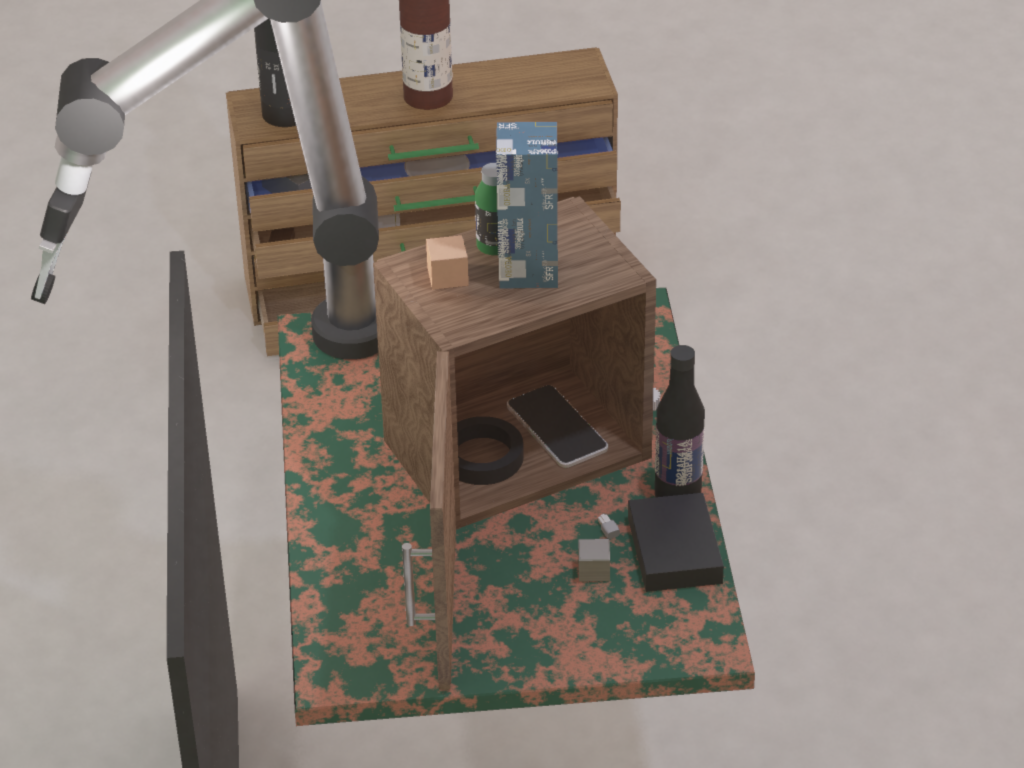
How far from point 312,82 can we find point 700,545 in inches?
29.64

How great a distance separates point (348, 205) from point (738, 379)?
4.688ft

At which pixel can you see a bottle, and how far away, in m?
(680, 430), 3.202 m

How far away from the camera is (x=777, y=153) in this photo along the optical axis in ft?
17.007

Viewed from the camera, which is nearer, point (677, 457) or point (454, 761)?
point (677, 457)

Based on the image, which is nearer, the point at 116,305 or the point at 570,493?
the point at 570,493

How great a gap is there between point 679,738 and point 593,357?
85.2cm

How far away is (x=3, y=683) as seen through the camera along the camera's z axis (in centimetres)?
411.0

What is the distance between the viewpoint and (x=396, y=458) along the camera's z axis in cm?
336.8

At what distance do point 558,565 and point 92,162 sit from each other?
78.4 centimetres

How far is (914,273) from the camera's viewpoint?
4.880 m

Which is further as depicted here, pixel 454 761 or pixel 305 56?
pixel 454 761

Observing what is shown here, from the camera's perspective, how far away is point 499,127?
10.094 ft

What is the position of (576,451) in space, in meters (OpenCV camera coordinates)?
(0.083, 0.087, 3.339)

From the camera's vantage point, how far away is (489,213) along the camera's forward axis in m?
3.173

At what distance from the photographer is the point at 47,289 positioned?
3.453 metres

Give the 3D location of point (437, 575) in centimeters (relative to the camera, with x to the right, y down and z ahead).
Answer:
(-8.4, 21.6, 293.1)

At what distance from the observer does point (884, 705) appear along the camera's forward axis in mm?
4046
